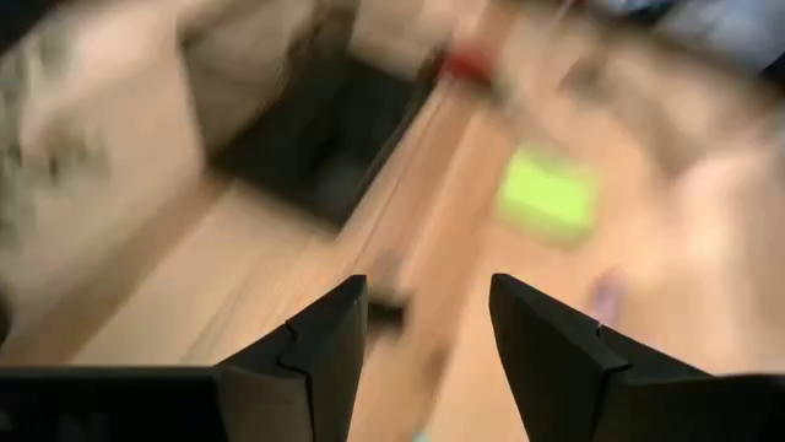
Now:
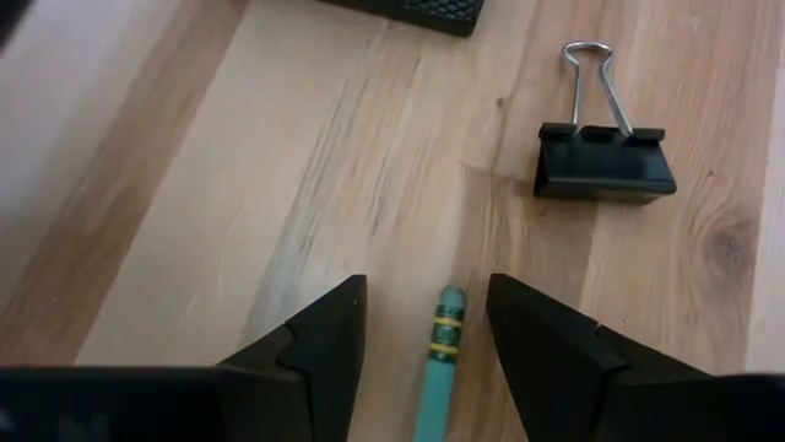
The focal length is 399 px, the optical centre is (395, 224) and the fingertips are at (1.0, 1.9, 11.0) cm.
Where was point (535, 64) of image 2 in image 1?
[369, 249]
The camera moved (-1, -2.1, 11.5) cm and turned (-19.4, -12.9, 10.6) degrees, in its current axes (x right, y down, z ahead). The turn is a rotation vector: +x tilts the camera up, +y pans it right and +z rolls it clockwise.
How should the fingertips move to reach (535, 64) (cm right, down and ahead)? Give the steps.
Match in image 1: (369, 249)
Lens distortion: small
Corrected for the turn = (369, 249) rotated by (19.4, 12.9, -10.6) degrees = (453, 107)
Shift in x = 453 − 535 = -82 px
Pixels from centre = 453 − 395 = 58 px
Depth = (focal length × move right − pixels from centre × move ahead) / shift = (399 × (-1) − 58 × 11.5) / (-82) = (-399 − 667) / (-82) = -1066 / (-82) = 13.0 cm
Right of the camera = (x − centre x) × depth / focal length = (535 − 395) × 13.0 / 399 = 4.6 cm
Down from the camera = (y − centre y) × depth / focal length = (64 − 224) × 13.0 / 399 = -5.2 cm
From the fingertips = (right, down, depth) − fingertips = (4.6, -5.2, 13.0) − (1.0, 1.9, 11.0) = (3.6, -7.1, 2.0) cm
Between the fingers? no
